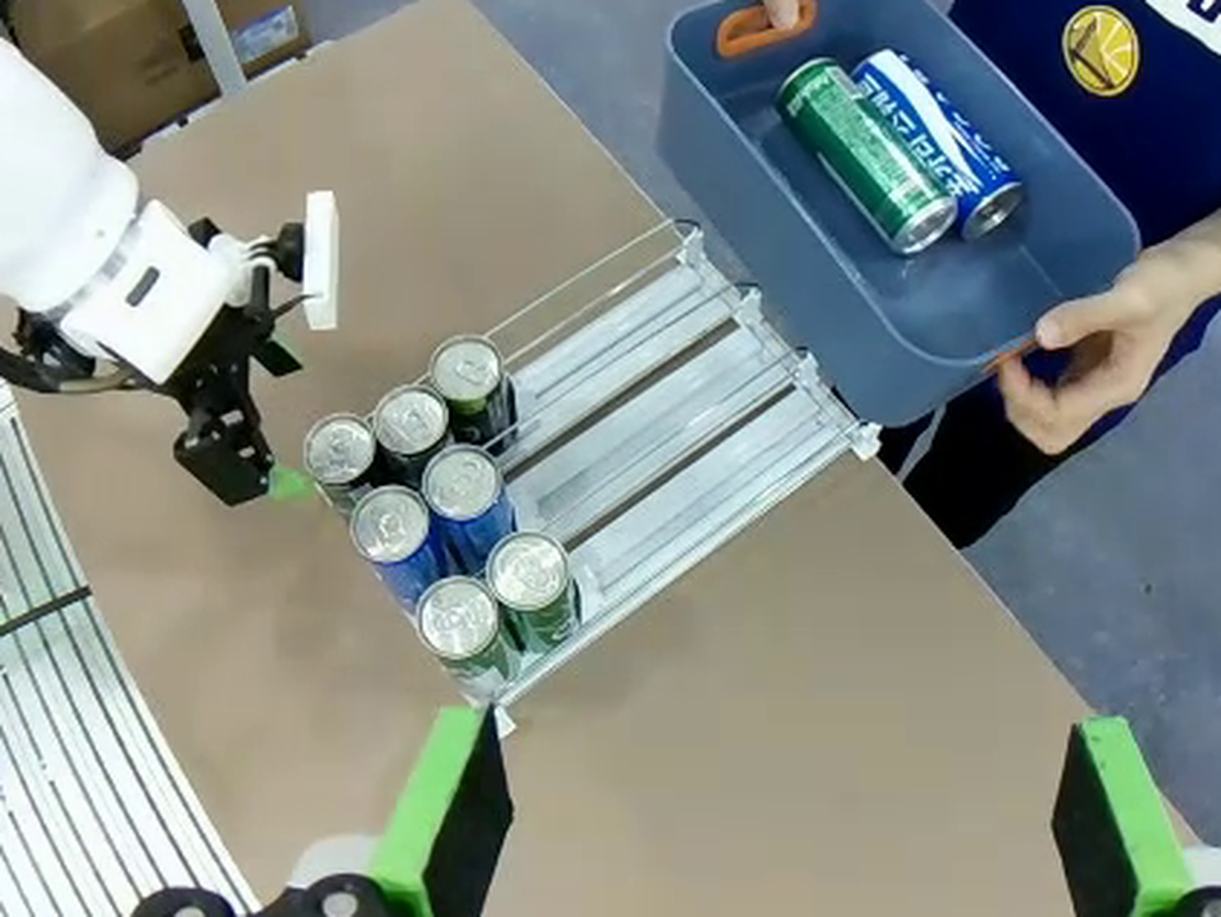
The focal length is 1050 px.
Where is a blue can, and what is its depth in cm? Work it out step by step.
Location: (467, 496)
Edges: (435, 522), (504, 493)
Size in pixels = sqrt((504 - 435)^2 + (522 - 493)^2) = 75 px
Physical size: about 5.0 cm
Depth = focal length * physical size / size in pixels = 1050 * 5.0 / 75 = 70.0 cm
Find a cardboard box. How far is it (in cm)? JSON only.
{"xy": [102, 18], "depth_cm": 184.8}
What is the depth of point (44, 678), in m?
0.818
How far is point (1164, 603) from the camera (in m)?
1.682
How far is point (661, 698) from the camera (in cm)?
76.1
